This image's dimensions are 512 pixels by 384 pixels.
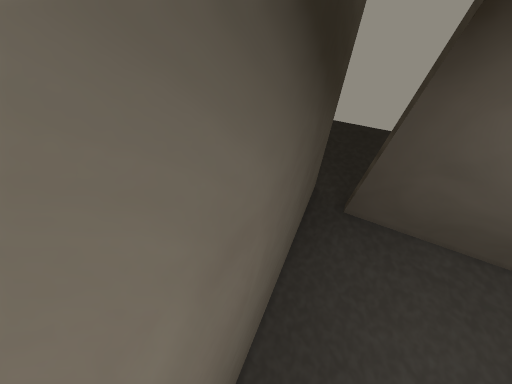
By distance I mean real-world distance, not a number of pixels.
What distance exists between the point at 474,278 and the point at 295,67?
5.536ft

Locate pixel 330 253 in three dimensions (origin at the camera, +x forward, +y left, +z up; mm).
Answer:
(1273, -521, -430)

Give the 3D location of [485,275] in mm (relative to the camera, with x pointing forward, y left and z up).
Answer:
(1103, -1391, -506)

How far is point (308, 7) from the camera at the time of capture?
20.3 centimetres

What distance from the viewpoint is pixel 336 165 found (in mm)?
1660

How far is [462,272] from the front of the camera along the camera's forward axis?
112.5cm

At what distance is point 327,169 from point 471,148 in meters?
0.978

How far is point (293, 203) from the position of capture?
65.5 centimetres

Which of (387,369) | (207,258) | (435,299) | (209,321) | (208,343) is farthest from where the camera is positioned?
(435,299)

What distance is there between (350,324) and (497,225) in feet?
2.937

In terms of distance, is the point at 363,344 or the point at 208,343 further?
the point at 363,344

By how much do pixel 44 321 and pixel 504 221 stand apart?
58.69 inches

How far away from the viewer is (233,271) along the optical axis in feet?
0.910

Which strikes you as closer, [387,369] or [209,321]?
[209,321]

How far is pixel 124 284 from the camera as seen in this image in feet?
0.335

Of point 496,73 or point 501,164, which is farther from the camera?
point 501,164

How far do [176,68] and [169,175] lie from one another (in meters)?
0.054

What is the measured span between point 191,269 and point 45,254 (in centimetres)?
10.9

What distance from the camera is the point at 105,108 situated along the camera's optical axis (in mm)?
68

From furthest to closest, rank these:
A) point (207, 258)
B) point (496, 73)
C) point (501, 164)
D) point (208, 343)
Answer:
1. point (501, 164)
2. point (496, 73)
3. point (208, 343)
4. point (207, 258)

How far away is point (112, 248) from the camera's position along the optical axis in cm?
8.8

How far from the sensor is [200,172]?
0.424 ft

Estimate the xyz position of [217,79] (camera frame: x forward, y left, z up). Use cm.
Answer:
(11.4, 2.4, 7.0)
